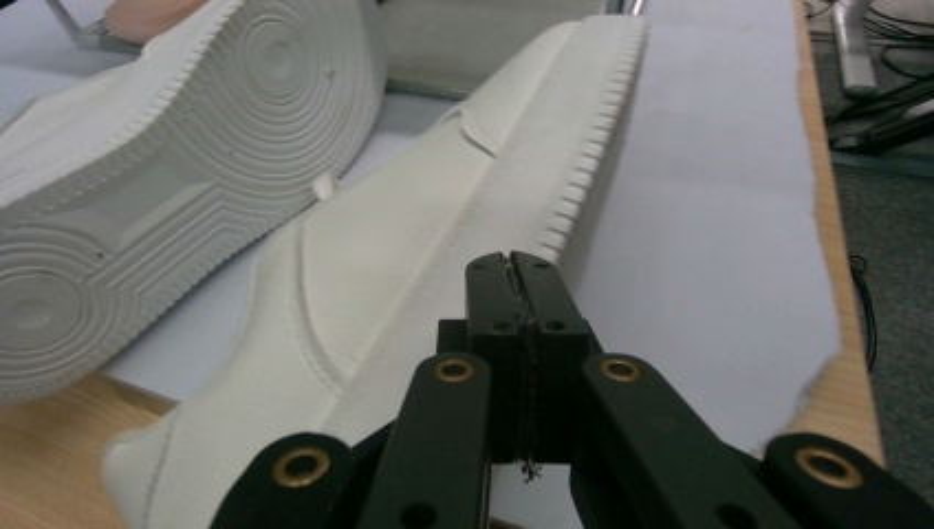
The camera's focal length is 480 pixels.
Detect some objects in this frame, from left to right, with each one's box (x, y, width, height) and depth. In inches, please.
1. white shoe: [0, 0, 385, 401], 7.9 in
2. white paper sheet: [0, 0, 839, 527], 9.3 in

